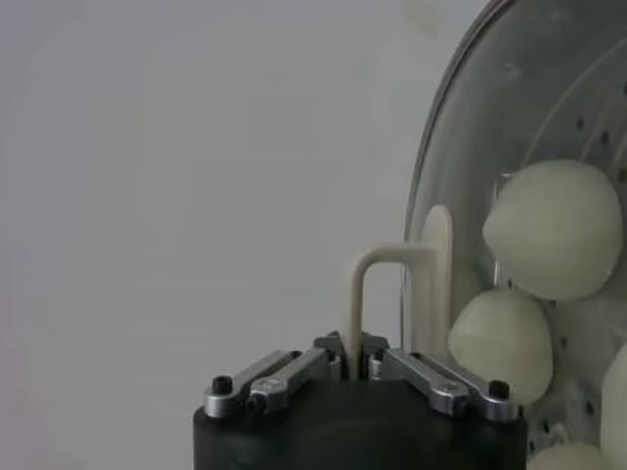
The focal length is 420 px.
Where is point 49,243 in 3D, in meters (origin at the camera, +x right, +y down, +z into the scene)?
(-0.310, 0.010, 0.505)

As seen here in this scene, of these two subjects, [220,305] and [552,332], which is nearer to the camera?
[552,332]

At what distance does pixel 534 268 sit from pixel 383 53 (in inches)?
14.97

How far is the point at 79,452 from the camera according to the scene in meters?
0.481

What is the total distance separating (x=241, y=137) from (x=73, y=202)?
0.214 m

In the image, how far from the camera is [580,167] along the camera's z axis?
219 millimetres

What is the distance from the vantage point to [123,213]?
505 mm

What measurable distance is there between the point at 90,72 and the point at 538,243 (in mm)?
527

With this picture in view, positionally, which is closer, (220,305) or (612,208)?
(612,208)

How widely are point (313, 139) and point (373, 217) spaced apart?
4.59 inches

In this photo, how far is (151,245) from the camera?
0.509 m

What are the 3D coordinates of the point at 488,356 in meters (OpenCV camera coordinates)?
(0.111, 0.078, 0.262)

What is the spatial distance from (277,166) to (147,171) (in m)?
0.155

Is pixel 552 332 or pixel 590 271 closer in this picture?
pixel 590 271

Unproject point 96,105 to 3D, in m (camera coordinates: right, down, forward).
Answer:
(-0.258, -0.154, 0.512)

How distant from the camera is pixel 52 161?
0.511 metres

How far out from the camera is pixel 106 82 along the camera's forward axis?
51.3 centimetres

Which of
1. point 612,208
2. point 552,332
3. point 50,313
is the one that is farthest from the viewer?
point 50,313

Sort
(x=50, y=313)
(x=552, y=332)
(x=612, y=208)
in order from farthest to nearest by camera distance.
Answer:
(x=50, y=313) → (x=552, y=332) → (x=612, y=208)

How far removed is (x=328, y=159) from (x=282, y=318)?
198 millimetres

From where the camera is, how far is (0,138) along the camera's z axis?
51.2 centimetres

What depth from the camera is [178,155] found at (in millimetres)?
507

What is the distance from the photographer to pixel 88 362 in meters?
0.492
